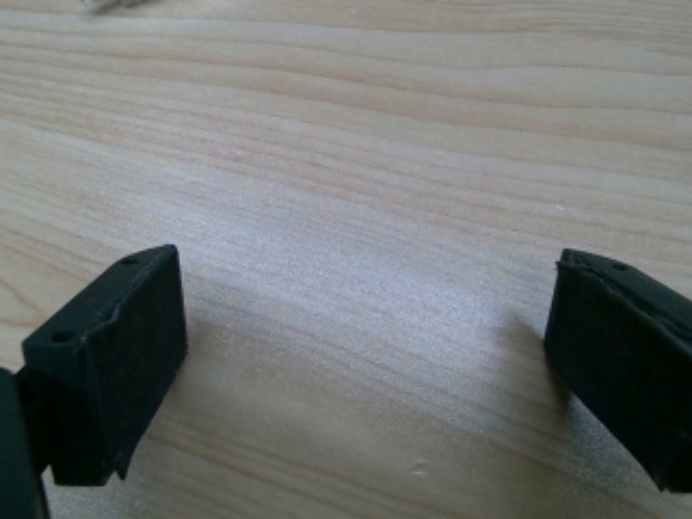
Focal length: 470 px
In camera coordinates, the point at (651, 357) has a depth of 0.067m.
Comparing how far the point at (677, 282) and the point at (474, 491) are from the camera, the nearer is the point at (474, 491).
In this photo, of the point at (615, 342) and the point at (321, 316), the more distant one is the point at (321, 316).
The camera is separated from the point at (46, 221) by 0.115m.
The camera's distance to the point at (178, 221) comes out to 0.116m.
